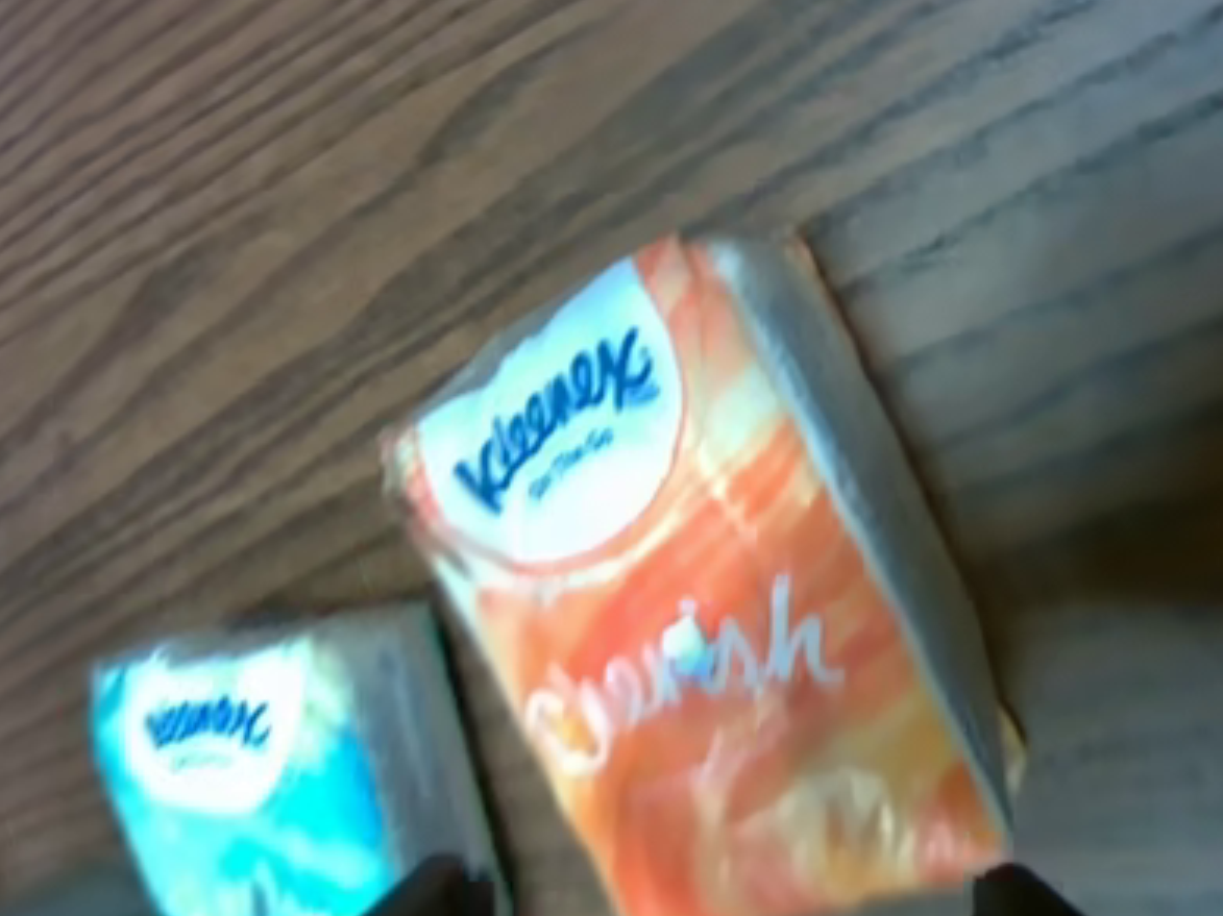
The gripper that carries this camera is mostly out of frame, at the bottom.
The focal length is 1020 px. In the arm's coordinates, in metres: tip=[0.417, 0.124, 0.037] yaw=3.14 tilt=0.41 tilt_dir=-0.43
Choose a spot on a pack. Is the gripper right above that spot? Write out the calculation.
Pack: pixel (714, 608)
Going straight down, the gripper lands at: (815, 816)
Error right in the image ≈ -0.011 m
Error up in the image ≈ 0.023 m
Image right, in the arm's axes = (cos(yaw), sin(yaw)) = (cos(3.14), sin(3.14)) = (-1.000, 0.002)
Image up, in the arm's axes = (-sin(yaw), cos(yaw)) = (-0.002, -1.000)
Move = error right × image right + error up × image up = -0.011 × (-1.000, 0.002) + 0.023 × (-0.002, -1.000) = (0.011, -0.023) m
Goal = tip + move = (0.417, 0.124) + (0.011, -0.023) = (0.428, 0.101) m
Distance to move = √(0.011² + (-0.023)²) = 0.025 m
Lined up (within 0.02 m)? 0.025 ≥ 0.02, so no
